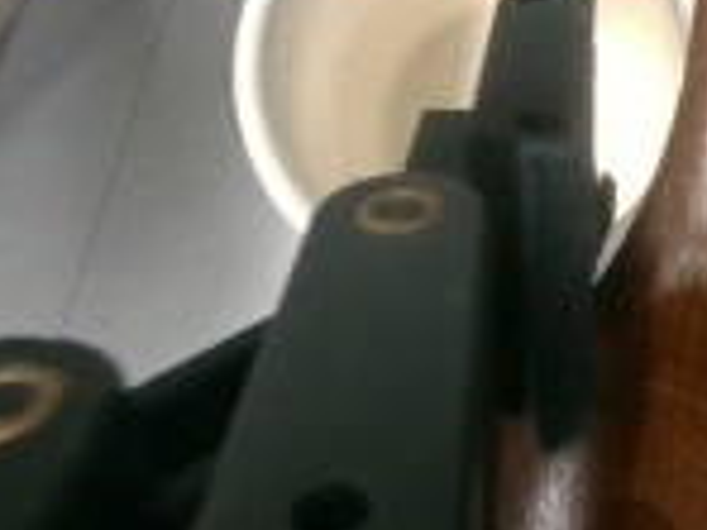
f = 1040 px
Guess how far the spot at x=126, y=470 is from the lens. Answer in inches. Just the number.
2.8

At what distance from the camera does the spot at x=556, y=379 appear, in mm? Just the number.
82

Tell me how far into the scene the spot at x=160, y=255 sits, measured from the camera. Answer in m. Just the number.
0.219

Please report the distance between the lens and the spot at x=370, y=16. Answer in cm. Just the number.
15.5

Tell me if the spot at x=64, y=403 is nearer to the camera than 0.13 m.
Yes

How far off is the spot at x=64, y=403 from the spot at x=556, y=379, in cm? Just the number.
3.5

